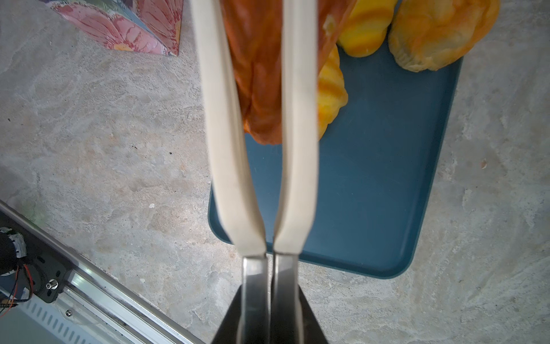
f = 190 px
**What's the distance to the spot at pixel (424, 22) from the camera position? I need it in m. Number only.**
0.190

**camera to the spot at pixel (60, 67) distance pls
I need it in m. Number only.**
0.289

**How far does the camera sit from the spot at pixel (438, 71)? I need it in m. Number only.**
0.230

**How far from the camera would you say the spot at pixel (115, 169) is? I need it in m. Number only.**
0.291

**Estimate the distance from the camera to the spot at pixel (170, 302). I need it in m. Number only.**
0.297

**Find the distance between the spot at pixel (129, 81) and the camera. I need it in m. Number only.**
0.279

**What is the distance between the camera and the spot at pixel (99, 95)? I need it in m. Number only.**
0.286

